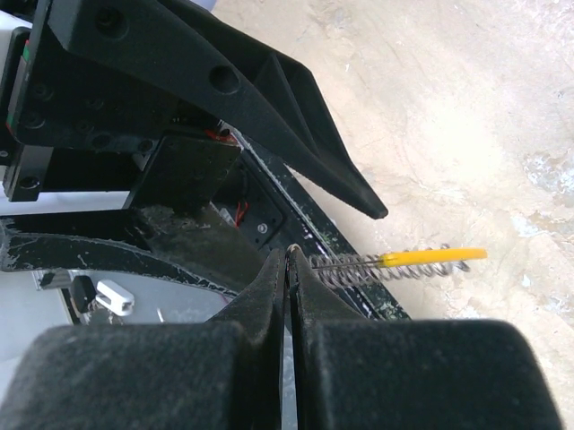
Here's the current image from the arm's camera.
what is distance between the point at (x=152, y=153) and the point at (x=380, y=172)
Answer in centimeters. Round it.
Approx. 29 cm.
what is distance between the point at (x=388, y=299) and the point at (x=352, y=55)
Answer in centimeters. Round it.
Approx. 29 cm.
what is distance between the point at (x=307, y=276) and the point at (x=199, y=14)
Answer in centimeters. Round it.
Approx. 9 cm.
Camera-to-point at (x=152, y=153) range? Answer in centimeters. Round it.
Approx. 15 cm.
